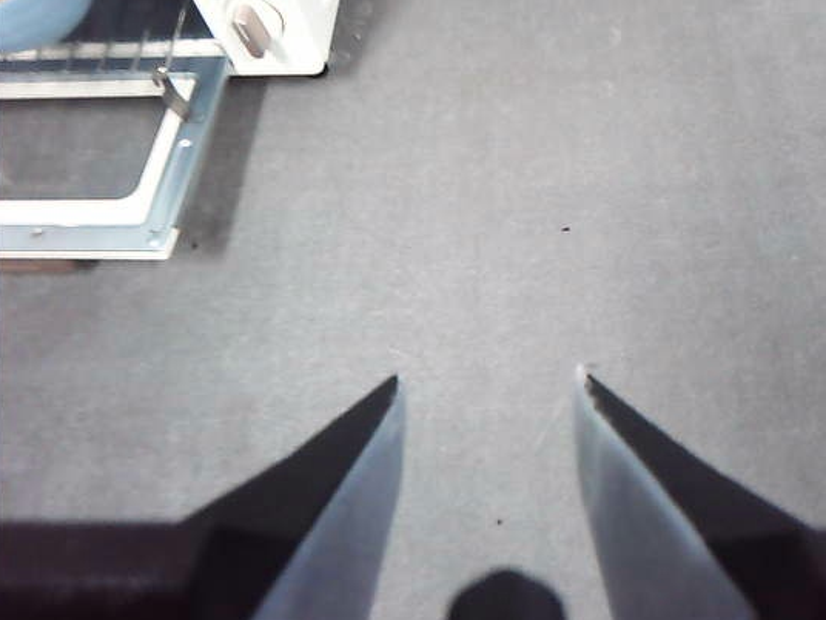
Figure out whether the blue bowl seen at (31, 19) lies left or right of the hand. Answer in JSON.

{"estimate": "left"}

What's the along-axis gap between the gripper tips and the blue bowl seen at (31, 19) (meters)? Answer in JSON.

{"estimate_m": 0.325}

